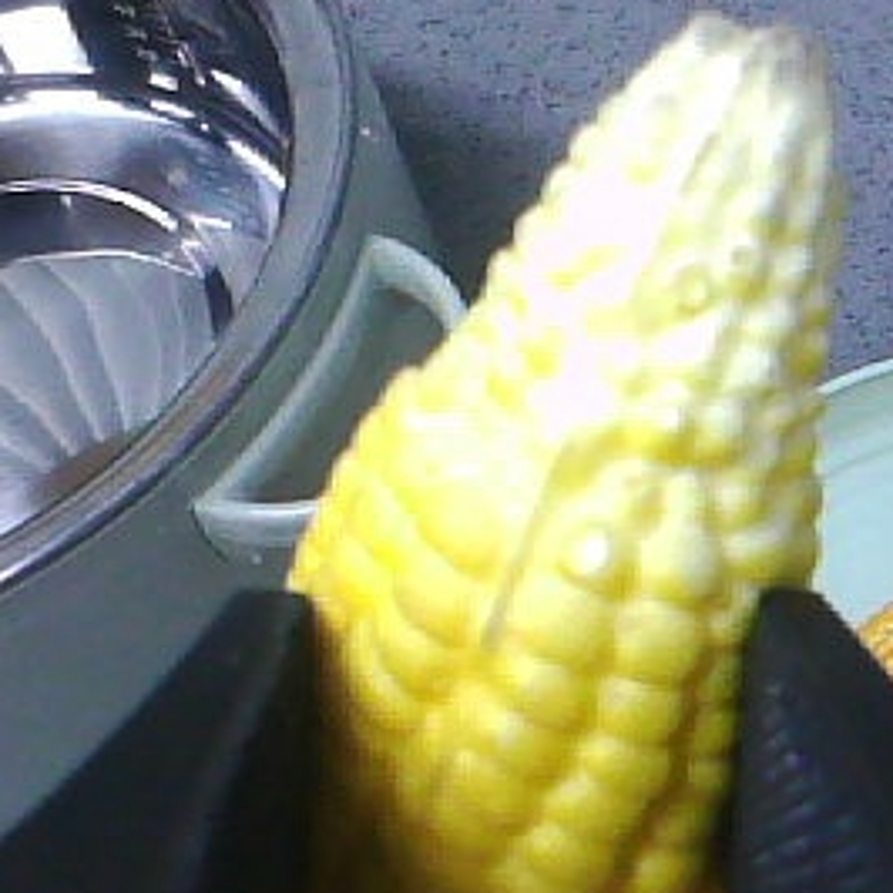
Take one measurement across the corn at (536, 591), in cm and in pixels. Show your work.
True size ≈ 3.6 cm
Endpoints: (293, 571), (751, 609)
Size in the image = √((751 - 293)² + (609 - 571)²) = 460 px
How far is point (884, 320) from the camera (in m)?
0.472
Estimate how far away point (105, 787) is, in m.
0.088
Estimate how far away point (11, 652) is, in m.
0.326
